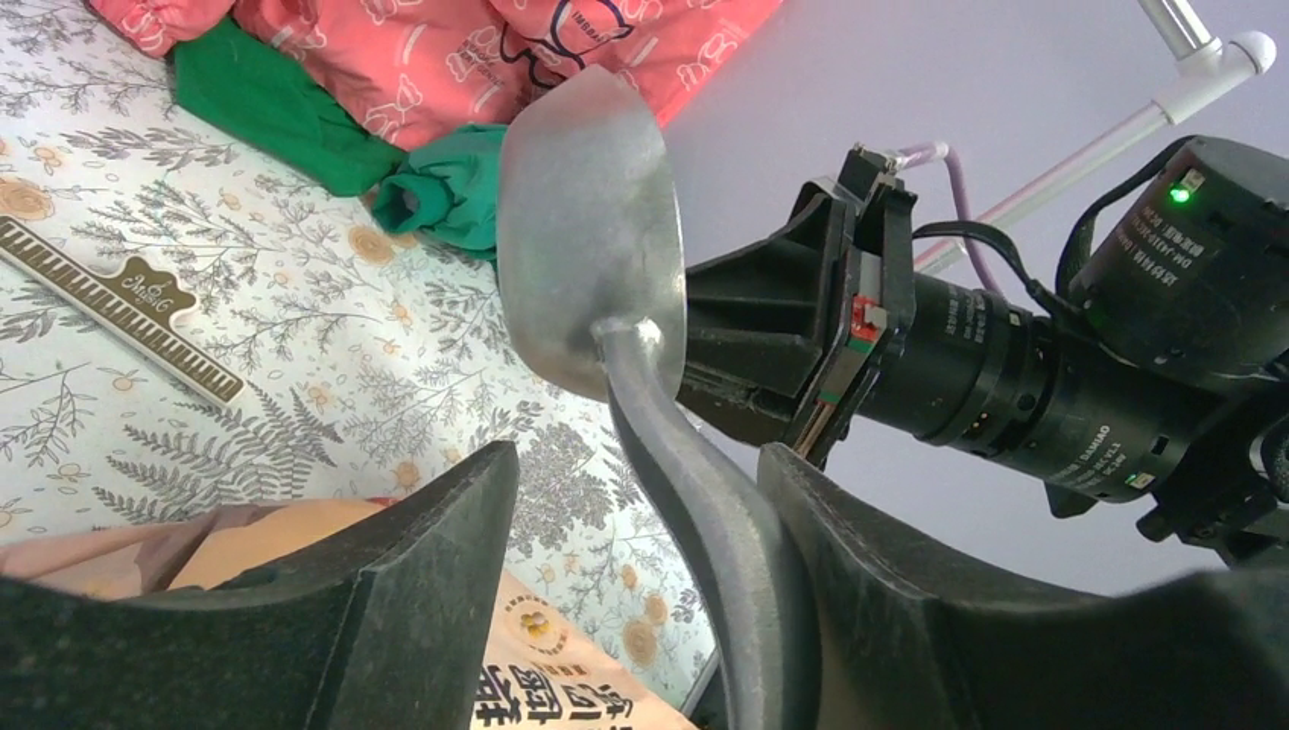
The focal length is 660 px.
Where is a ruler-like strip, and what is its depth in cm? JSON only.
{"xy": [131, 300], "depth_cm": 37.1}
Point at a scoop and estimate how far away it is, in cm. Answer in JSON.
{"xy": [589, 216], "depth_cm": 14.5}
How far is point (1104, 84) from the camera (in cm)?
55.5
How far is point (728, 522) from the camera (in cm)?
10.6
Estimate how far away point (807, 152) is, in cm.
68.8
